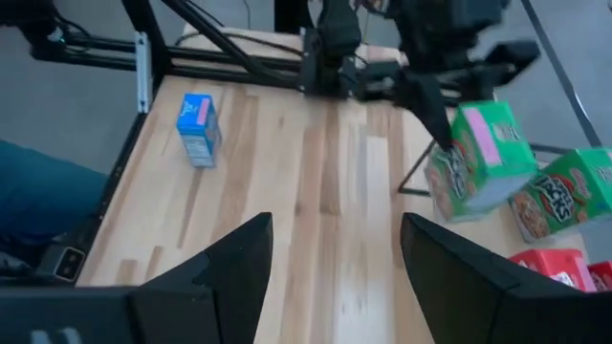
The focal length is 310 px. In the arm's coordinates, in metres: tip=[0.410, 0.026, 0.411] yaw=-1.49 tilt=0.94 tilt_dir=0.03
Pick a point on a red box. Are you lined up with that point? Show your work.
Red box: at (559, 264)
Going straight down, the gripper lands at: (295, 340)
Error right in the picture ≈ 0.216 m
Error up in the picture ≈ 0.035 m
Picture right, in the arm's axes = (cos(yaw), sin(yaw)) = (cos(-1.49), sin(-1.49)) = (0.081, -0.997)
Picture up, in the arm's axes = (-sin(yaw), cos(yaw)) = (0.997, 0.081)
Move = error right * picture right + error up * picture up = 0.216 * (0.081, -0.997) + 0.035 * (0.997, 0.081) = (0.052, -0.213) m
New position = tip + move = (0.410, 0.026) + (0.052, -0.213) = (0.462, -0.187) m
Length of the move = sqrt(0.052^2 + (-0.213)^2) = 0.219 m
Lined up (within 0.02 m)? 0.219 >= 0.02, so no
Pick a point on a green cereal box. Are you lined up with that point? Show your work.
Green cereal box: at (476, 173)
Going straight down, the gripper lands at: (295, 340)
Error right in the picture ≈ 0.140 m
Error up in the picture ≈ 0.099 m
Picture right, in the arm's axes = (cos(yaw), sin(yaw)) = (cos(-1.49), sin(-1.49)) = (0.081, -0.997)
Picture up, in the arm's axes = (-sin(yaw), cos(yaw)) = (0.997, 0.081)
Move = error right * picture right + error up * picture up = 0.140 * (0.081, -0.997) + 0.099 * (0.997, 0.081) = (0.110, -0.132) m
New position = tip + move = (0.410, 0.026) + (0.110, -0.132) = (0.520, -0.106) m
Length of the move = sqrt(0.110^2 + (-0.132)^2) = 0.172 m
Lined up (within 0.02 m)? 0.172 >= 0.02, so no
